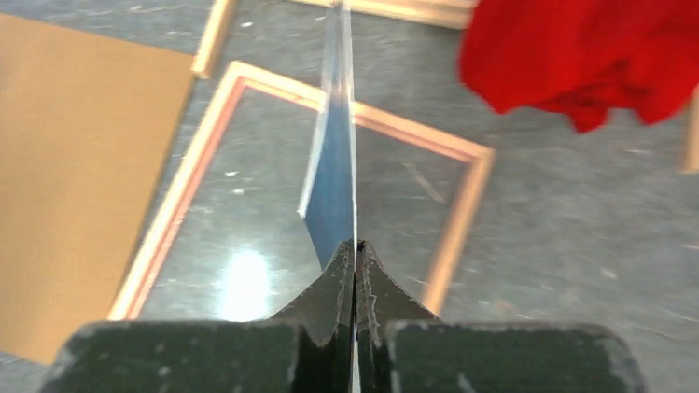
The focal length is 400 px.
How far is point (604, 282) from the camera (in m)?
0.445
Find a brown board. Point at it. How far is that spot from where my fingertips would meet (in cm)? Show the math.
Where the fingertips would meet: at (355, 249), depth ≈ 15.0 cm
Brown board: at (77, 95), depth ≈ 52.2 cm
Ahead = object depth - fingertip depth = 52.2 - 15.0 = 37.2 cm
Right of the fingertips ≈ -36.7 cm
Down from the fingertips ≈ -15.8 cm
Distance = √(ahead² + right² + down²) = √(37.2² + (-36.7)² + (-15.8)²) = 54.6 cm
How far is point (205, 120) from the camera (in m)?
0.498
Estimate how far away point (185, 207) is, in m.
0.486
